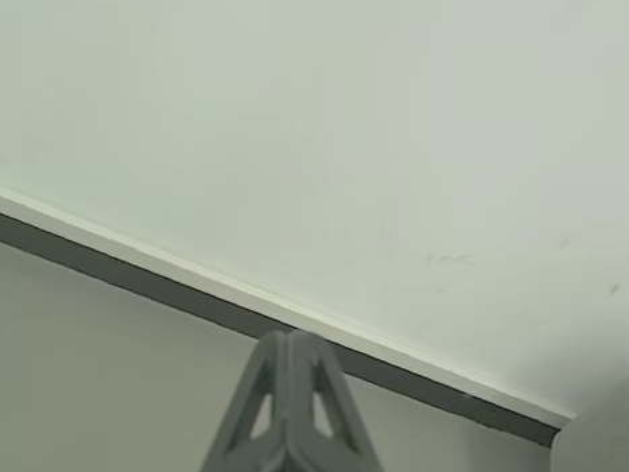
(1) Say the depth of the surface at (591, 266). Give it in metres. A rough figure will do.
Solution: Roughly 0.72 metres from the viewpoint.
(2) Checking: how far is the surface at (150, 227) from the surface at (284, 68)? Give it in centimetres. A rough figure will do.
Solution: They're about 22 centimetres apart.
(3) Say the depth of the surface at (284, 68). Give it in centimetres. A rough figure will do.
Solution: Maybe 60 centimetres.
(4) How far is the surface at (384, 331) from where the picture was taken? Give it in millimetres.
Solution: About 783 millimetres from the camera.
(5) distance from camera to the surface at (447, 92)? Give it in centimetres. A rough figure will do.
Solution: It's roughly 62 centimetres from the lens.
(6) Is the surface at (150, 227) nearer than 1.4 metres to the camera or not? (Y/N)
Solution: Y
